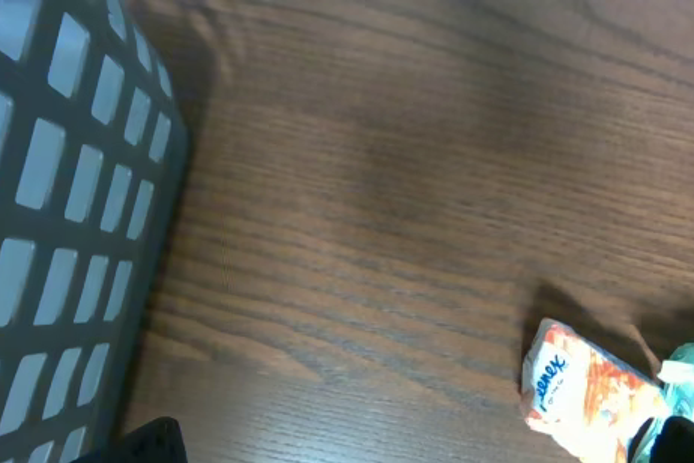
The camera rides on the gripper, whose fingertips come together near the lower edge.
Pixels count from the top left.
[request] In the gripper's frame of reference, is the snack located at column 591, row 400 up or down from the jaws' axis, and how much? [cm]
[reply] 7.6 down
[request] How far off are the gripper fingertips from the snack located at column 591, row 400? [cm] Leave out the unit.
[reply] 14.8
